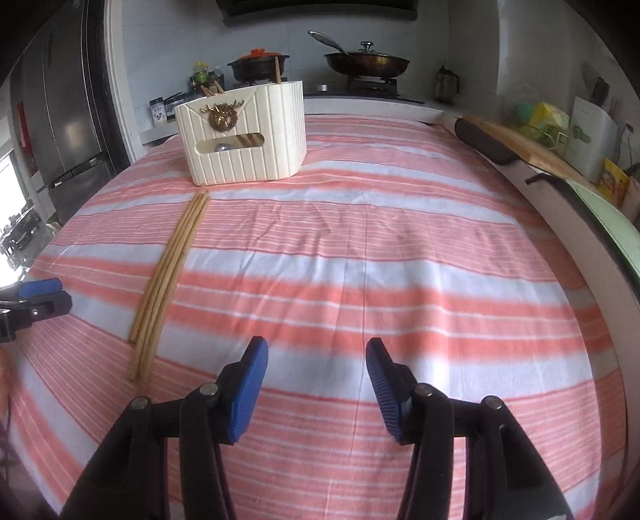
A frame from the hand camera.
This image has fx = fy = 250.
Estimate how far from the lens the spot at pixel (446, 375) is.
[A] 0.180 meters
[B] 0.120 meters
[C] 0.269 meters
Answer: B
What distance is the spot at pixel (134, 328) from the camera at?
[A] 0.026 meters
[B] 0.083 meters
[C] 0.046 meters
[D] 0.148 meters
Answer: D
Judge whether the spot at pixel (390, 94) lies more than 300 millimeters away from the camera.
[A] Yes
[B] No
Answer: A
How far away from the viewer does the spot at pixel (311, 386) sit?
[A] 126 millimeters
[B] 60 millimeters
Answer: A
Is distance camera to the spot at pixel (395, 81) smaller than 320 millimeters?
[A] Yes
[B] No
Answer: B
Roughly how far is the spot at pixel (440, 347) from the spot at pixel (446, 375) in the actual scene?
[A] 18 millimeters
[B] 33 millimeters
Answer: A
